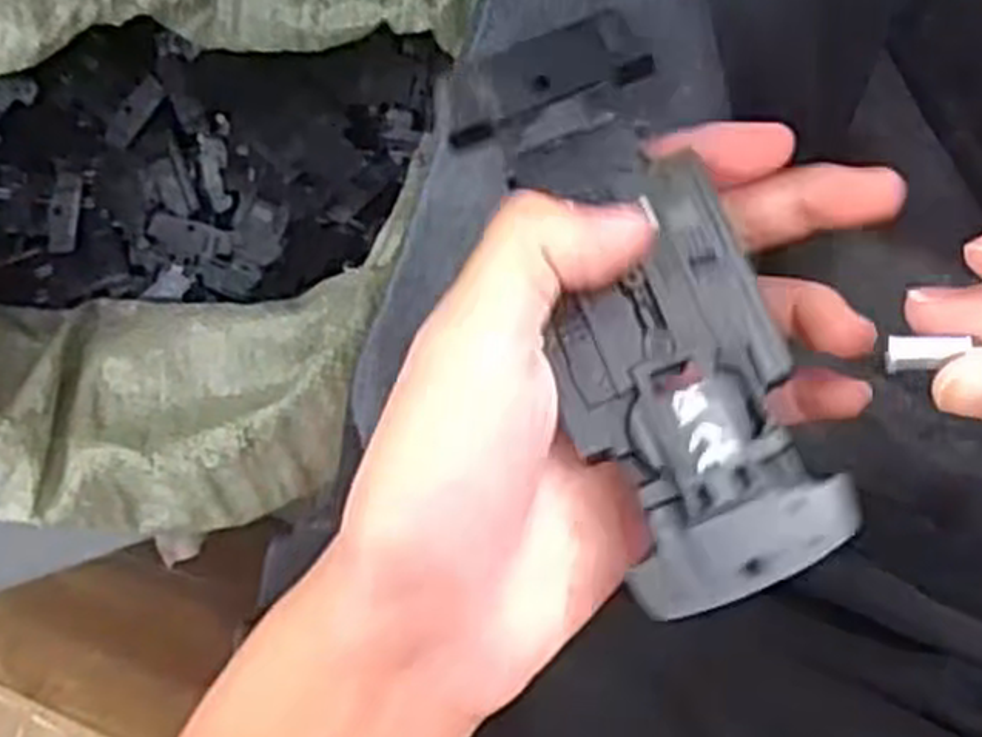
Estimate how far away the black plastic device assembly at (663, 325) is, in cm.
24.3
